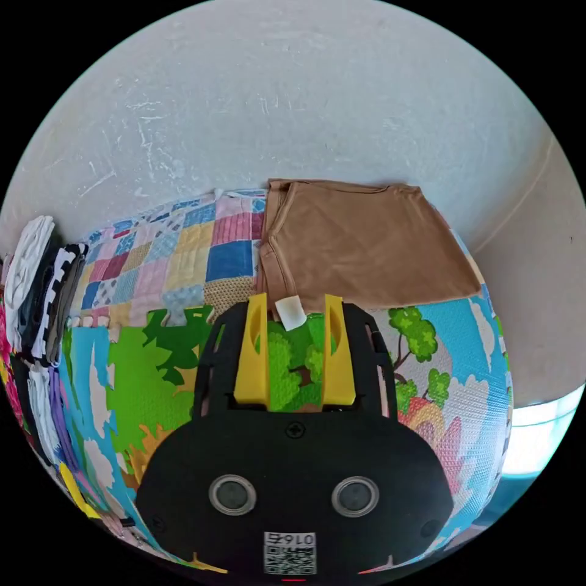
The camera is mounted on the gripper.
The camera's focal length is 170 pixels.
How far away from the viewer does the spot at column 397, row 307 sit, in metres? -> Approx. 0.237 m.
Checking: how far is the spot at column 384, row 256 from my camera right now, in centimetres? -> Approx. 28.6 cm.
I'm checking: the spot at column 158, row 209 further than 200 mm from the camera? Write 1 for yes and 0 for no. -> 1
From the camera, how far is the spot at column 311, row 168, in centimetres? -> Approx. 34.0 cm.
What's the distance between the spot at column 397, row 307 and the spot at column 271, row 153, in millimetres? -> Approx. 394 mm.
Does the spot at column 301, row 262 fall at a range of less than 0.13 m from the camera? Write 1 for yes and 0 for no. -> 0
